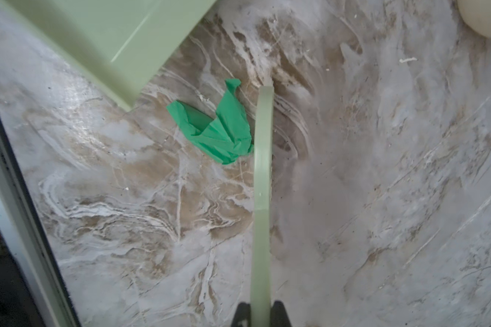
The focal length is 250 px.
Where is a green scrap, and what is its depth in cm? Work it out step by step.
Location: (222, 135)
Edge pixels: (186, 138), (245, 114)
Apparent span = √((245 − 186)² + (138 − 114)²) = 64 px
Physical span ≈ 4.7 cm
Distance = focal length × physical span ÷ apparent span = 250 × 4.7 ÷ 64 = 18.4 cm
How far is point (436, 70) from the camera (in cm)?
23.1
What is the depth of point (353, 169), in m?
0.252
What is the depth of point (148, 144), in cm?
19.2
